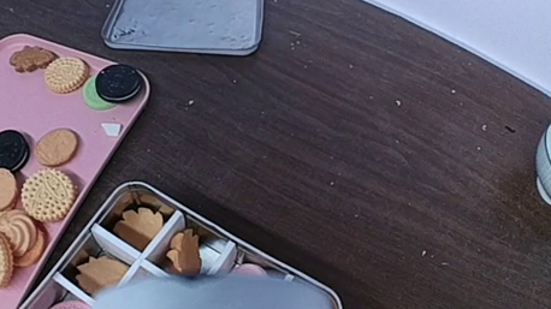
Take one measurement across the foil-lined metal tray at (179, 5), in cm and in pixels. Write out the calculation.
Actual size ≈ 19.0 cm
Edges: (116, 1), (263, 9)
Size in the image = sqrt((263 - 116)^2 + (9 - 1)^2) = 147 px
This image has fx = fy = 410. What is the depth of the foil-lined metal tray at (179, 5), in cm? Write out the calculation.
Distance from the camera = focal length * actual size / size in the image = 410 * 19.0 / 147 = 53.0 cm
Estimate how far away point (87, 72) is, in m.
0.417
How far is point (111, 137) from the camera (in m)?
0.374
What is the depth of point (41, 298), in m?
0.246
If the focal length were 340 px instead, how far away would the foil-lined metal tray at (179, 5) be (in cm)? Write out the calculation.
Distance from the camera = focal length * actual size / size in the image = 340 * 19.0 / 147 = 43.9 cm
